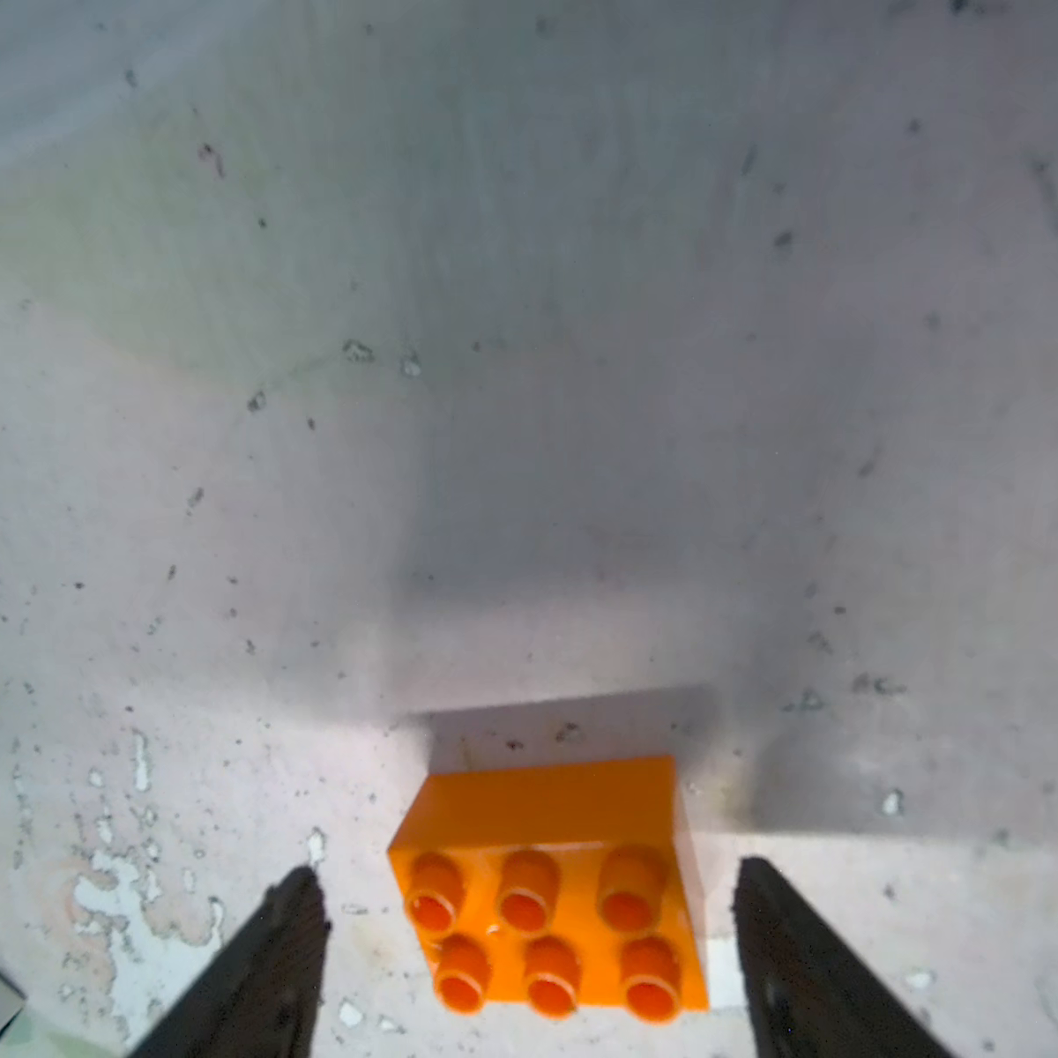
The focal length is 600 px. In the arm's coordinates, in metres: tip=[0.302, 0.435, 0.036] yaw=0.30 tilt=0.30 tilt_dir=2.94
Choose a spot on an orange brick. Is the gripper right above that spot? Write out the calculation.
Orange brick: pixel (550, 917)
Spot straight below the gripper: (519, 886)
Gap right in the image ≈ 0.006 m
Gap up in the image ≈ 0.003 m
Image right, in the arm's axes = (cos(yaw), sin(yaw)) = (cos(0.30), sin(0.30)) = (0.955, 0.296)
Image up, in the arm's axes = (-sin(yaw), cos(yaw)) = (-0.296, 0.955)
Move = gap right × image right + gap up × image up = 0.006 × (0.955, 0.296) + 0.003 × (-0.296, 0.955) = (0.005, 0.005) m
Target = tip + move = (0.302, 0.435) + (0.005, 0.005) = (0.307, 0.440) m
Distance to move = √(0.005² + 0.005²) = 0.007 m
Lined up (within 0.02 m)? 0.007 < 0.02, so yes
